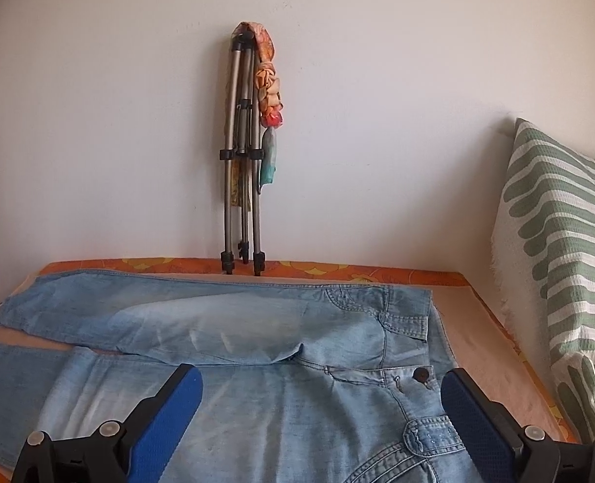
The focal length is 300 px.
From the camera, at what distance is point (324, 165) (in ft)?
2.005

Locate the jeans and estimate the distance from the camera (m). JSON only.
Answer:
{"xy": [277, 420], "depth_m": 0.304}

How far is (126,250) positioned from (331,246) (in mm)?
505

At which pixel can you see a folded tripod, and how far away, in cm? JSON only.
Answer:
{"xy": [243, 150], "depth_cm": 54.1}

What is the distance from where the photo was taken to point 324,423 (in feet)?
0.984

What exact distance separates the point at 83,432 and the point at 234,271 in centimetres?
44.4

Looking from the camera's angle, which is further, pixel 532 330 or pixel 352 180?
pixel 352 180

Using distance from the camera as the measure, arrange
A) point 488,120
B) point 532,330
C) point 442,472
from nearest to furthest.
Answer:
point 442,472 < point 532,330 < point 488,120

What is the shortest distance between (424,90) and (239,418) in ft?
2.181

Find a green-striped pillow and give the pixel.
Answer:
(584, 283)

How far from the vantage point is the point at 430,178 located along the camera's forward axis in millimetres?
616

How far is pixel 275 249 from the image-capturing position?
0.687 m

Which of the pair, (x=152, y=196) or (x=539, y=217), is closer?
(x=539, y=217)

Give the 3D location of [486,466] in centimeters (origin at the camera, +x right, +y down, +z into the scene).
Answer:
(5.7, 6.7, 5.8)

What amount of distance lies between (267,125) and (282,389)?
0.431m

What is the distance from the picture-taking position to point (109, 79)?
47.0 cm

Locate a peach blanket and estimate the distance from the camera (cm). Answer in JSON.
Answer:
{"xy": [502, 332], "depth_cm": 47.4}

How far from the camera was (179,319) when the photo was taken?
1.448 ft

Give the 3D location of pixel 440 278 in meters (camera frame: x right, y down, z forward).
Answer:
(0.347, 0.085, 0.669)

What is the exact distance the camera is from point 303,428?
29.4cm

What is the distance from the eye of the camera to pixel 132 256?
677mm
